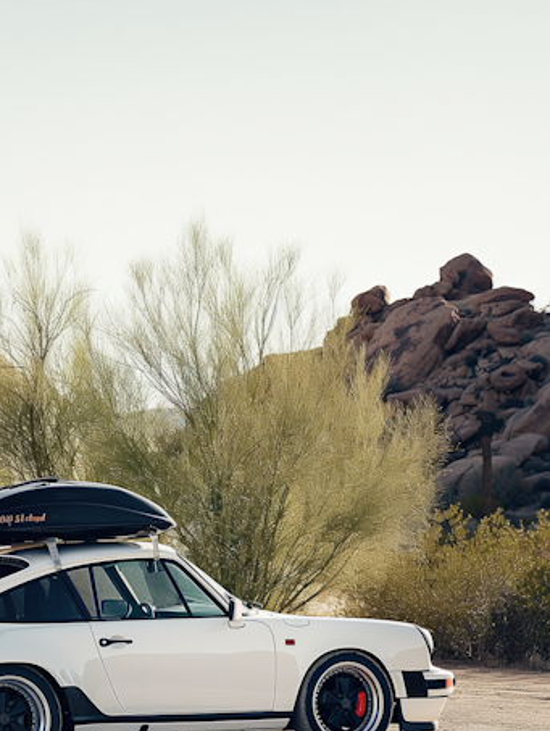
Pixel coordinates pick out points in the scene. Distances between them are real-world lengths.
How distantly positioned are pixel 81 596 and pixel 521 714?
5.28m

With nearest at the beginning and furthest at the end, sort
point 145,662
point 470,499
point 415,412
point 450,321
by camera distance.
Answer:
point 145,662
point 415,412
point 470,499
point 450,321

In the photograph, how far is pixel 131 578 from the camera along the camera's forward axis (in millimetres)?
9469

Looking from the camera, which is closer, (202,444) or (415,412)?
(202,444)

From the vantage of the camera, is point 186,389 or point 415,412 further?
point 415,412

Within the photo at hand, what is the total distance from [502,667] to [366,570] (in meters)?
2.30

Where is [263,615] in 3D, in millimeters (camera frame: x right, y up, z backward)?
(-80, -1770, -9605)

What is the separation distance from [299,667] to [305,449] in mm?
7173

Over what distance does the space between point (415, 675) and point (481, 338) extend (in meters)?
48.3

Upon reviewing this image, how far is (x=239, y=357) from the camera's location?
56.2 ft

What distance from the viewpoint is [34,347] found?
17.9m

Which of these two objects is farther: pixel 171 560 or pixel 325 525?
pixel 325 525

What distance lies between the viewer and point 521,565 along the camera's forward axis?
19.8 m

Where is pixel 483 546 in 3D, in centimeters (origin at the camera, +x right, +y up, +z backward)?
(296, -258, -1961)

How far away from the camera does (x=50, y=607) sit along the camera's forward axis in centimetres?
902

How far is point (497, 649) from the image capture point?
19.2 meters

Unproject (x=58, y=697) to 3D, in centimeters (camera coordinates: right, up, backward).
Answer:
(-142, -219, -883)

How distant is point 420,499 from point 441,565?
3.35ft

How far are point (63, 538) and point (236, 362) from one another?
7683 millimetres

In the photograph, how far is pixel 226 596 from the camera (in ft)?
31.4

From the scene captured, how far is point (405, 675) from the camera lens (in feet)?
32.0

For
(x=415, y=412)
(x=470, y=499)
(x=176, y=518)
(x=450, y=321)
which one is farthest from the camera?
(x=450, y=321)

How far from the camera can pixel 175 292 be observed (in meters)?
17.5
